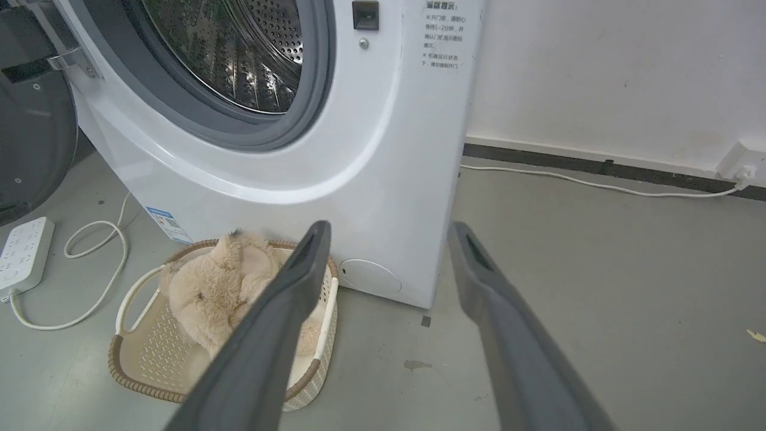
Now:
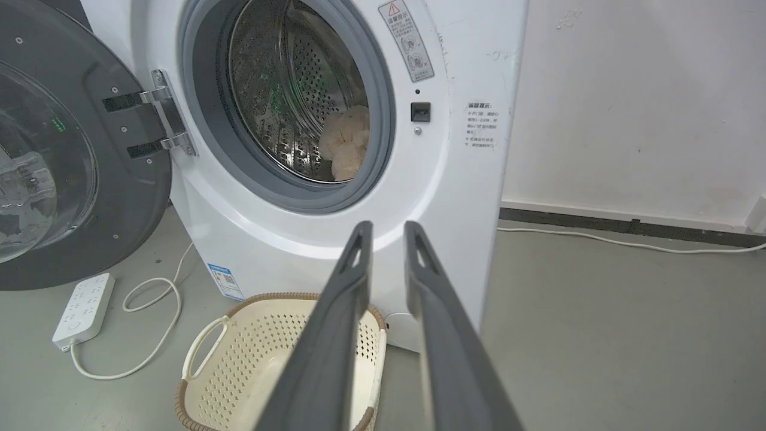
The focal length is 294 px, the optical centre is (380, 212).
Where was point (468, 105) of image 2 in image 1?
[426, 5]
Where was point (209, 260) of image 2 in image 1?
[147, 203]
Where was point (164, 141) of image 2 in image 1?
[52, 59]
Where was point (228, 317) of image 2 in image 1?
[169, 265]
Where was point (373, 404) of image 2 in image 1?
[320, 355]
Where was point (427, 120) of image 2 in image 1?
[375, 27]
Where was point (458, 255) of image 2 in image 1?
[415, 202]
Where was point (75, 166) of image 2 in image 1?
out of view
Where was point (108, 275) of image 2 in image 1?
[44, 219]
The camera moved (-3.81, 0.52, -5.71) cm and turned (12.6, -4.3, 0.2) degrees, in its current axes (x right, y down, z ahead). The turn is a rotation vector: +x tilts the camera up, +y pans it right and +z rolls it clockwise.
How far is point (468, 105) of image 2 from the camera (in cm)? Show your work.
In image 1: (426, 5)
Lens distortion: small
Without the rotation = (426, 5) rotated by (-12.6, 4.3, -0.2) degrees = (442, 88)
Parallax in x = 442 - 468 = -26 px
Pixels from centre = 442 - 380 = 62 px
Depth = (focal length * move right - pixels from centre * move ahead) / parallax = (294 * (-3.81) - 62 * (-5.71)) / (-26) = (-1120.14 - (-354.02)) / (-26) = -766.12 / (-26) = 29.5 cm
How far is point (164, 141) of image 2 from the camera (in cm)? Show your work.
In image 1: (52, 59)
Lens distortion: too large to triangulate
Depth by eye ~ 46.6 cm
